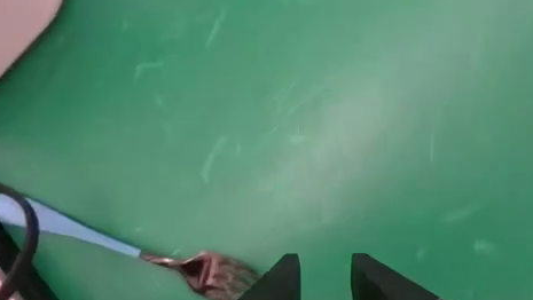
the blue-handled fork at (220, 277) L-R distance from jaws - Left by 4.5 cm.
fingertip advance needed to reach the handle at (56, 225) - 9.2 cm.
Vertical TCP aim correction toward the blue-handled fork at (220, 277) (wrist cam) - Down.
